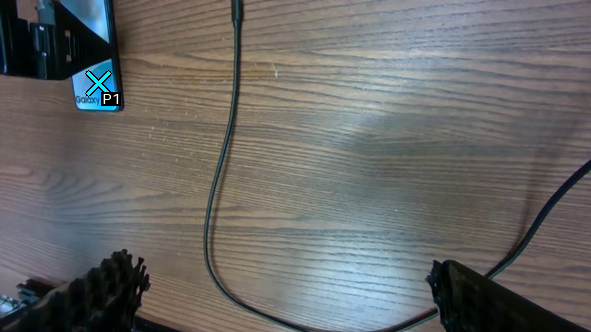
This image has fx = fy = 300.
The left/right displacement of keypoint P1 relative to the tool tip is 9.3 in to the left.
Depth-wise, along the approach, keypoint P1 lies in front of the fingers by 11.5 in.
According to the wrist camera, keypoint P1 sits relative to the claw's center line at 0.5 in up.
